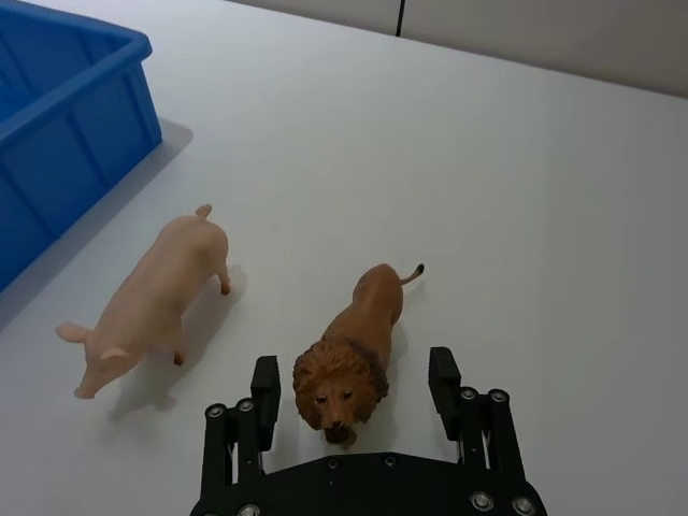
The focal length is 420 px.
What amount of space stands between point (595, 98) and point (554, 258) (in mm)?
207

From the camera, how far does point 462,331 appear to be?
0.221 meters

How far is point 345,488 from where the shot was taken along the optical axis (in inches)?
4.08

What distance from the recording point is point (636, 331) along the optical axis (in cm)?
22.6

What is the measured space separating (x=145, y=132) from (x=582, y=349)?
0.298m

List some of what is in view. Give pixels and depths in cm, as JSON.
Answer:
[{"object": "lion doll", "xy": [363, 328], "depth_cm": 16.6}, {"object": "table", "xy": [538, 195], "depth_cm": 29.4}]

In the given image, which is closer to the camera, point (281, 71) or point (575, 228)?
point (575, 228)

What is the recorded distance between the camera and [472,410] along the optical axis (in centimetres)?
14.2

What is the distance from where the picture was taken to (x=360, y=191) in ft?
0.942

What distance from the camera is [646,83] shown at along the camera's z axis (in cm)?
39.6

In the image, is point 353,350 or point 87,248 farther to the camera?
point 87,248

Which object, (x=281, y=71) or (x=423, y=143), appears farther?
(x=281, y=71)

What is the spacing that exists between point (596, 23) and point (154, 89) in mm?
392

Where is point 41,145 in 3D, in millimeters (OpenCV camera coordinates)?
(-153, -58, 213)

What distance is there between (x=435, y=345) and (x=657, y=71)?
36.7 centimetres

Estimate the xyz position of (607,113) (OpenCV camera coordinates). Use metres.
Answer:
(0.229, -0.125, 0.361)

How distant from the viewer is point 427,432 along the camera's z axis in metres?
0.187

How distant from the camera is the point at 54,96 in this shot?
21.4 centimetres
